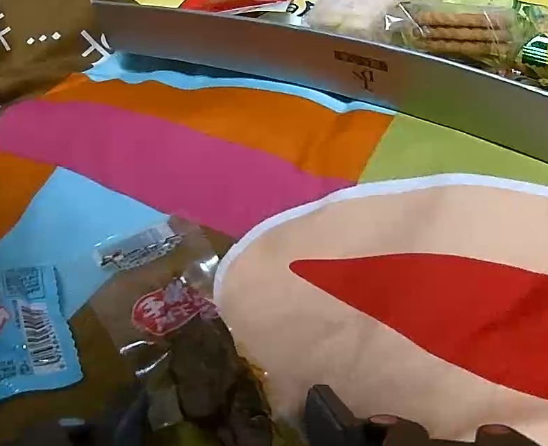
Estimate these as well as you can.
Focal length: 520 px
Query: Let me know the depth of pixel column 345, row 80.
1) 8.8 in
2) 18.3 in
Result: 1
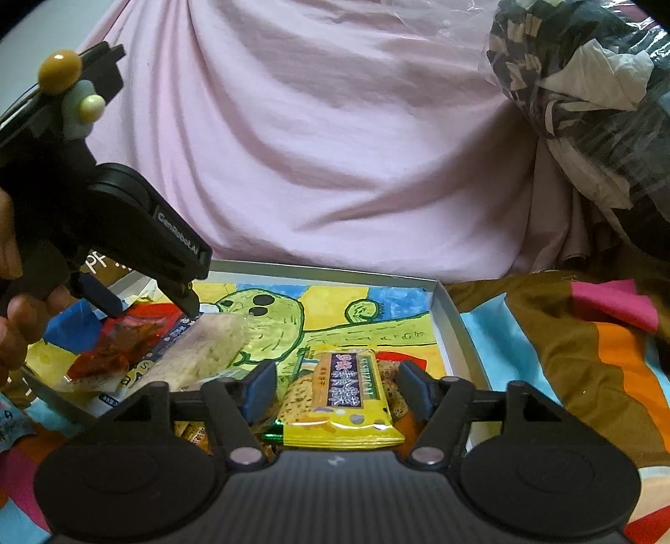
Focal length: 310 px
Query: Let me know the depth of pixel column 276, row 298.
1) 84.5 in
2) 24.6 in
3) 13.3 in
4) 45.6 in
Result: 3
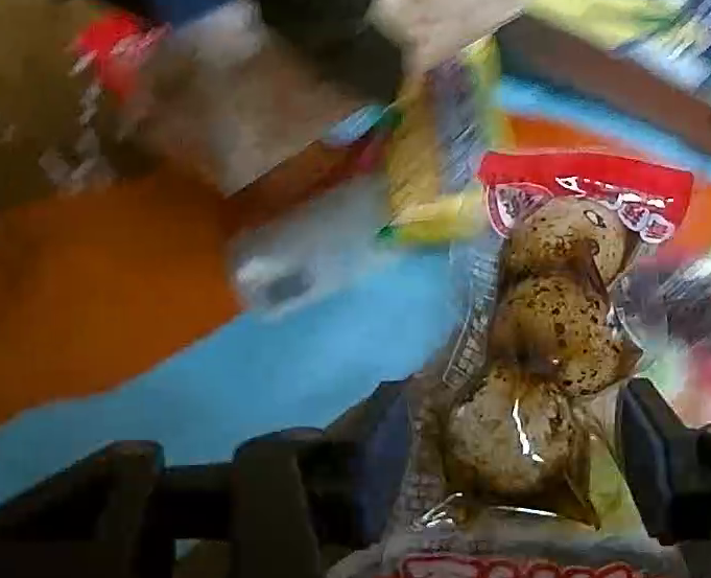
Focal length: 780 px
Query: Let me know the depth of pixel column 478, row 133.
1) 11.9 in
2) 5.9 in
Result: 1
